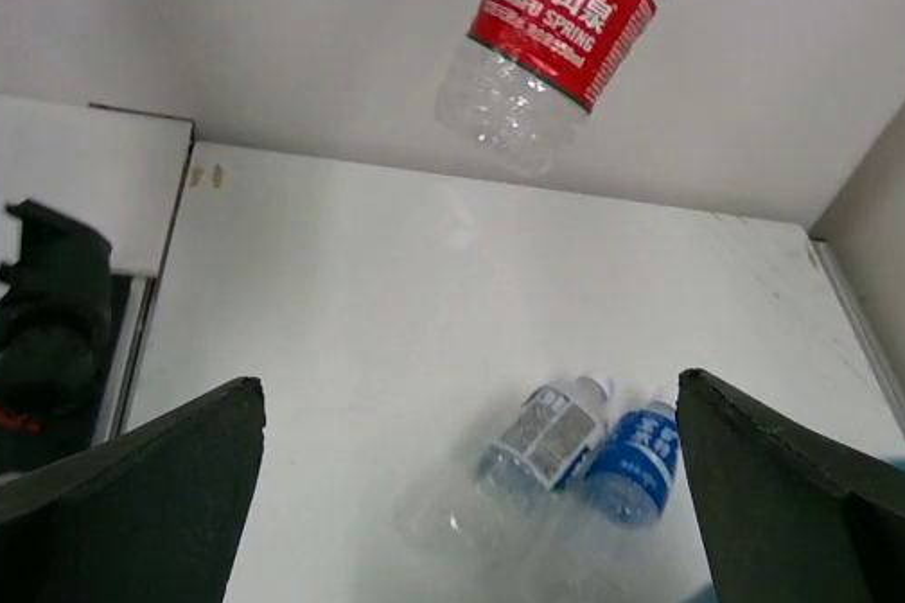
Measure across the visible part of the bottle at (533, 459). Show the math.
True span ~ 19.2 cm
Opposite edges: (445, 556), (609, 377)
Span in the image = sqrt((609 - 445)**2 + (556 - 377)**2) = 243 px
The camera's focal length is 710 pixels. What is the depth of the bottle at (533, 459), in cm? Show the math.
Depth = focal length * true span / span in the image = 710 * 19.2 / 243 = 56.1 cm
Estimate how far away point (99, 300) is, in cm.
42.7
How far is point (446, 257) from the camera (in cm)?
67.8
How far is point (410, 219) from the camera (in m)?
0.70
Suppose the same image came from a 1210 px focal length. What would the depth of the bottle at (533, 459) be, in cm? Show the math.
Depth = focal length * true span / span in the image = 1210 * 19.2 / 243 = 95.6 cm
